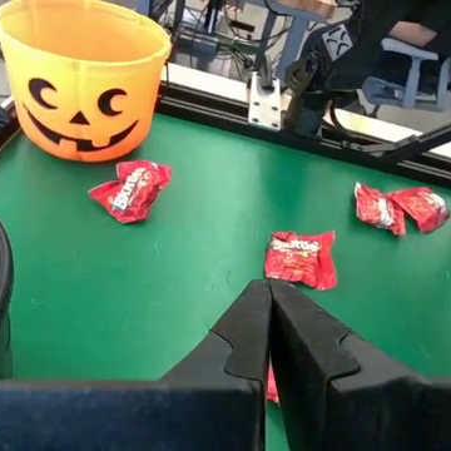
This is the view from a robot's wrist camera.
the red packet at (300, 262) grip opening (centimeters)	7.2
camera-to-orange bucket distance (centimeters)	50.6
